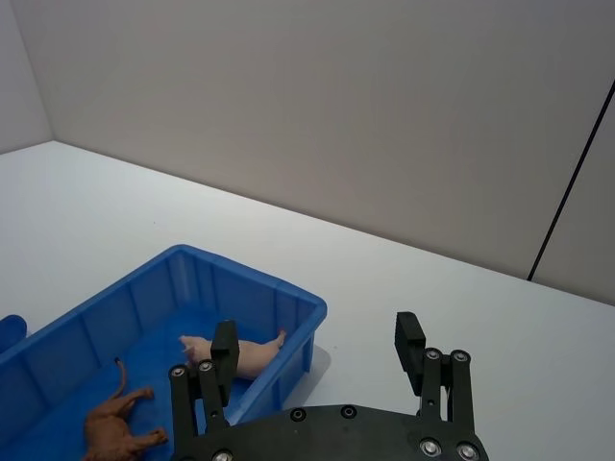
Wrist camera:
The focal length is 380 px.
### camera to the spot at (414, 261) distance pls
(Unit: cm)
49.9

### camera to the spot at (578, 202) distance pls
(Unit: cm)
41.0

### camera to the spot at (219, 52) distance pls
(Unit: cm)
54.5

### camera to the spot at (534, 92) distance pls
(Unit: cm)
38.6

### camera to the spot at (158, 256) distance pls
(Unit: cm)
37.3

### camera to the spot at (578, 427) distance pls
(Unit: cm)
30.8

